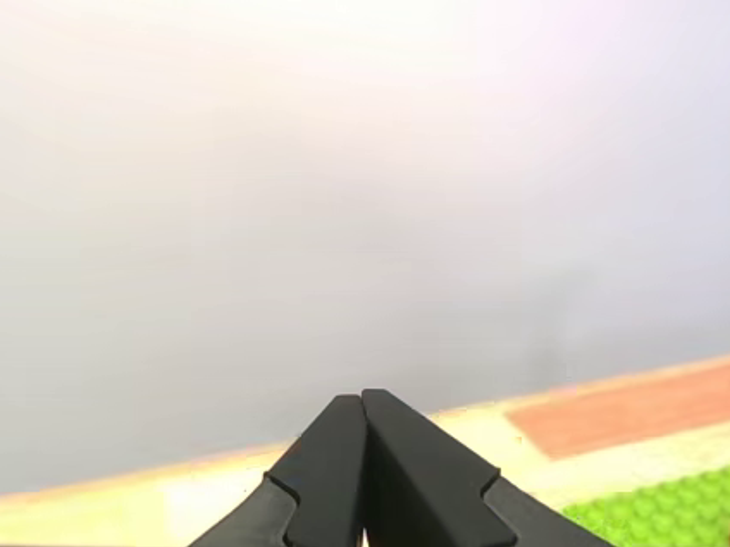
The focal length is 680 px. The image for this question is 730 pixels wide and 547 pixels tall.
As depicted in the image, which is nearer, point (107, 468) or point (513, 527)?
point (513, 527)

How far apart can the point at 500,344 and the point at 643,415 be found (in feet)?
2.118

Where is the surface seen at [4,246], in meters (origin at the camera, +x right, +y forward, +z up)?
(-0.494, 0.883, 0.037)

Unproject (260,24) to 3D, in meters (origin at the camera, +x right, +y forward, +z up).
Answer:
(-0.145, 0.935, 0.343)

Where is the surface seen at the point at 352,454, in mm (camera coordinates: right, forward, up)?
(-2, 80, -21)

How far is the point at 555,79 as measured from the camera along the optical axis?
109.5 centimetres

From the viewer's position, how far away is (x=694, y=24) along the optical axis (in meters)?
1.149

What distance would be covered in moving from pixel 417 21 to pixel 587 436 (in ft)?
2.278

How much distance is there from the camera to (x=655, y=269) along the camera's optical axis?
1.248m

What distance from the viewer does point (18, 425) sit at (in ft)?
3.094

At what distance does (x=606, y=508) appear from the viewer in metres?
0.431

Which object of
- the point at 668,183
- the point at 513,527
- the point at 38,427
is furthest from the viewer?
the point at 668,183

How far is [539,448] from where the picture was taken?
503 millimetres

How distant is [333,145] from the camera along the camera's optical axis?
3.301 ft

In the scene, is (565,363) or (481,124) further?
(565,363)

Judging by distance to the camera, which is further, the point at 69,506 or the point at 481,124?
the point at 481,124

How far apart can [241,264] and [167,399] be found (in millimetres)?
241

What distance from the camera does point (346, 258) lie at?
105.7cm

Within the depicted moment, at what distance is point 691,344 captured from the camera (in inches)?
51.84

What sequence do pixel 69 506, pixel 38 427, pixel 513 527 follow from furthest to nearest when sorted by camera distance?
pixel 38 427
pixel 69 506
pixel 513 527

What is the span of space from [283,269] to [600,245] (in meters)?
0.552

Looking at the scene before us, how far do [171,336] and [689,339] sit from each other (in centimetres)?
94.6

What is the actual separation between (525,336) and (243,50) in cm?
66.5
